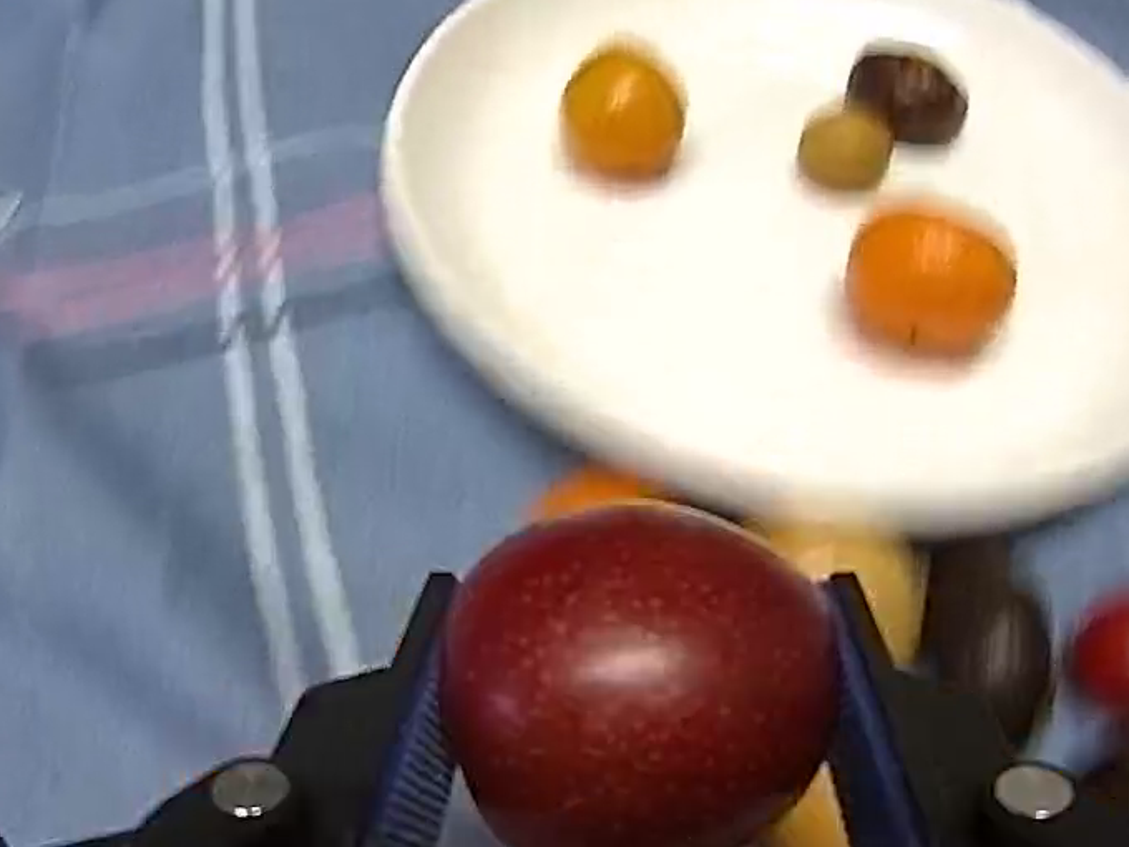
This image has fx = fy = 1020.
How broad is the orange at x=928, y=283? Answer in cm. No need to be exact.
Just about 4 cm.

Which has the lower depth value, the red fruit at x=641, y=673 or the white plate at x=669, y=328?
The red fruit is nearer the lens.

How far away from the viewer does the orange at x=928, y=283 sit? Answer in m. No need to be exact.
Around 0.25 m.

